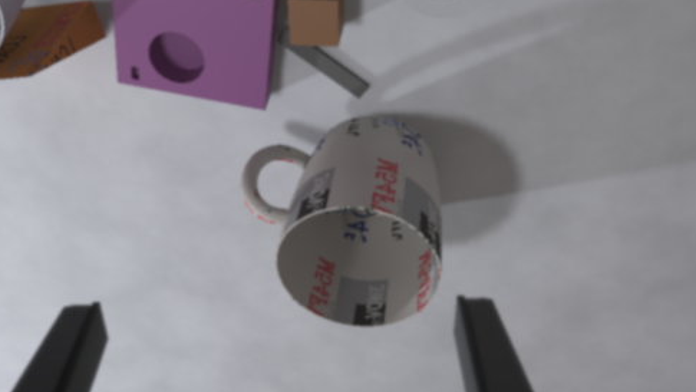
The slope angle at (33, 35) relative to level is 90°.
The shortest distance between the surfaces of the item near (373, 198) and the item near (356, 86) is 14 millimetres.
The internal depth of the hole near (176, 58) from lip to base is 17 millimetres.
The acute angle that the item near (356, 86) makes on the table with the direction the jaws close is 36°.
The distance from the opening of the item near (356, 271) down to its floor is 98 millimetres.
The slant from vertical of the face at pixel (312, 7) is 89°.
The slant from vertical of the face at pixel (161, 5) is 90°.
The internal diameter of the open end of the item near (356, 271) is 94 millimetres.
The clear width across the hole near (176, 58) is 34 millimetres.
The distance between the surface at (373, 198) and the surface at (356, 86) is 92 millimetres.
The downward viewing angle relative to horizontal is 51°.
